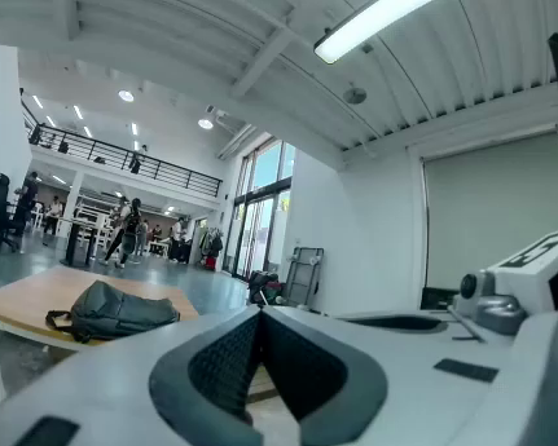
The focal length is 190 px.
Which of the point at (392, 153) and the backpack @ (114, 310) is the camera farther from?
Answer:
point at (392, 153)
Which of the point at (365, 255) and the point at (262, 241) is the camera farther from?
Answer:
point at (262, 241)
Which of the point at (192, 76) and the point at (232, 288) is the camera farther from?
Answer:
point at (232, 288)
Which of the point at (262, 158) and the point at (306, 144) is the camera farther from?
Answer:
point at (262, 158)
